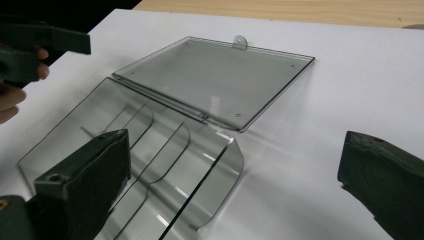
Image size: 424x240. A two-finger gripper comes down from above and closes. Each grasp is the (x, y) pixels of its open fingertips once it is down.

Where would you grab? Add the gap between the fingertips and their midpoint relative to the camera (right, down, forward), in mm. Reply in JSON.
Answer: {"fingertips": [[252, 110], [283, 117]], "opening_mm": 28, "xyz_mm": [49, -5, 190]}

